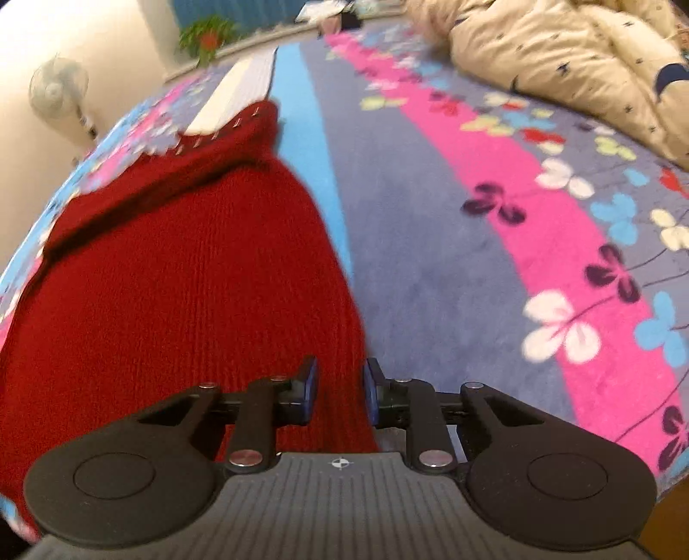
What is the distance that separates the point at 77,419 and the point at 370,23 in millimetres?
2189

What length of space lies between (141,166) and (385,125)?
0.423 m

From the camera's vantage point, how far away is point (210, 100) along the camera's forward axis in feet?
2.477

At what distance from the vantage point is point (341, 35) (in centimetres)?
112.1

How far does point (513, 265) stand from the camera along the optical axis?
8.68 inches

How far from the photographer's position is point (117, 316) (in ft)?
0.848

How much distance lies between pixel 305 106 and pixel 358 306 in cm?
46.1

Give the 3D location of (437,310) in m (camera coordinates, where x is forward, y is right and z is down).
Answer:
(0.210, 0.064, 0.015)

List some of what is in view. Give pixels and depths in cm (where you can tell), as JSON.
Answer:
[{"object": "fan", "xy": [58, 92]}, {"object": "potted plant", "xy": [208, 36], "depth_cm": 150.4}]

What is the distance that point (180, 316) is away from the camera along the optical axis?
9.58 inches

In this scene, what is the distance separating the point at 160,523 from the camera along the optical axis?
0.115 ft

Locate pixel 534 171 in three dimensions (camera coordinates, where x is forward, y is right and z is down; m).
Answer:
(0.289, 0.209, -0.126)

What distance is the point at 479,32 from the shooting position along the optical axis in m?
0.414

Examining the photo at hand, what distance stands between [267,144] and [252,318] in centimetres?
25.5

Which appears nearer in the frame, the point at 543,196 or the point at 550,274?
the point at 550,274

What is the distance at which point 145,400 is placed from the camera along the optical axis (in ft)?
0.600

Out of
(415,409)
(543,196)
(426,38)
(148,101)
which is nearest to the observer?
(415,409)

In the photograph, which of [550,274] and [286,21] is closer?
[550,274]
